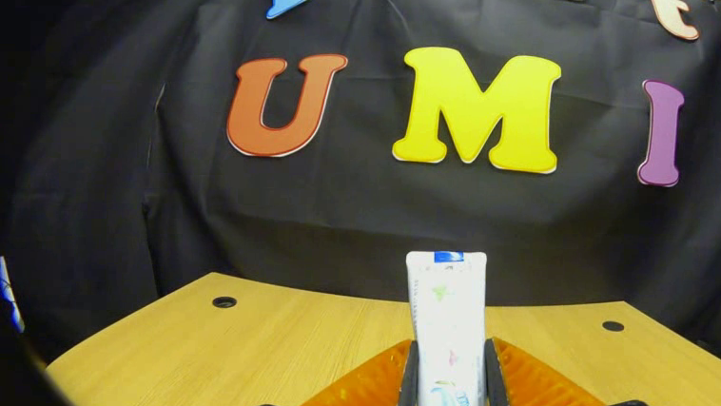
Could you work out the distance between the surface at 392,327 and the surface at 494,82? 570 mm
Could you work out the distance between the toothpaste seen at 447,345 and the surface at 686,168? 767 mm
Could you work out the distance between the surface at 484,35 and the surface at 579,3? 337 mm
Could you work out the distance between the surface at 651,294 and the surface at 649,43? 776 mm
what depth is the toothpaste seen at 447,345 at 112 mm
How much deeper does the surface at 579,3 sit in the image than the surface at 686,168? 83 mm
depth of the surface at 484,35 530 mm
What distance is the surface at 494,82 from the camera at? 533 mm
